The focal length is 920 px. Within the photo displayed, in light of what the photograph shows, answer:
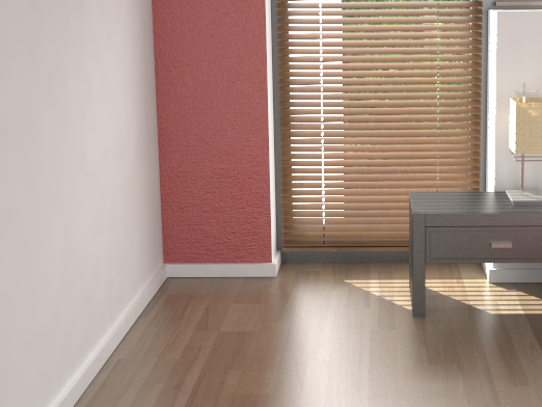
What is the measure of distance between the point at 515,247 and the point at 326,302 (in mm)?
829

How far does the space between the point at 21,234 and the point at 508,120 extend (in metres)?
2.18

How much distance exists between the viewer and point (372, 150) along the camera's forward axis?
4.28m

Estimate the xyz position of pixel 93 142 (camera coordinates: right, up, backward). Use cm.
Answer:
(-61, 21, -327)

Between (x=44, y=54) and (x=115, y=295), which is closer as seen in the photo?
(x=44, y=54)

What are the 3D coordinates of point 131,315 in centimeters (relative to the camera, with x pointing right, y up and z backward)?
(-54, -43, -371)

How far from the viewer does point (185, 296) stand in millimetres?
4051

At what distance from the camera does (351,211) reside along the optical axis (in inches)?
172

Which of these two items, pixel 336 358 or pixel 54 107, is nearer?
pixel 54 107

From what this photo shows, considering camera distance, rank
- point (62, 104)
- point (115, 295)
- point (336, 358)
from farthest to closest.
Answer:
point (115, 295)
point (336, 358)
point (62, 104)

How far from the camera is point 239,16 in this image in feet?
13.2

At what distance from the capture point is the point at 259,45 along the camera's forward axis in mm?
4053

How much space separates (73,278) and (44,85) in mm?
658

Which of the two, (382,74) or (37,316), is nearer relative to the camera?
(37,316)

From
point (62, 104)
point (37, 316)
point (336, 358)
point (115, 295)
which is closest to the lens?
point (37, 316)

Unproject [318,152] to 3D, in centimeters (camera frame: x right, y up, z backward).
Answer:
(22, 24, -430)

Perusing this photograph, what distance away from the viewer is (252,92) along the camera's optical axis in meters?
4.11

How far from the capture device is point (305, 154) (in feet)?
14.2

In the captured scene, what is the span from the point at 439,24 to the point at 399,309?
1351 mm

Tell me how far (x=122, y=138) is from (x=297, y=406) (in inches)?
50.9

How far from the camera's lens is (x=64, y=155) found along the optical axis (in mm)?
2980

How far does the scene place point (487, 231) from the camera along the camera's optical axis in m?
3.58

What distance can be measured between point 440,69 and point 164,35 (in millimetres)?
1271
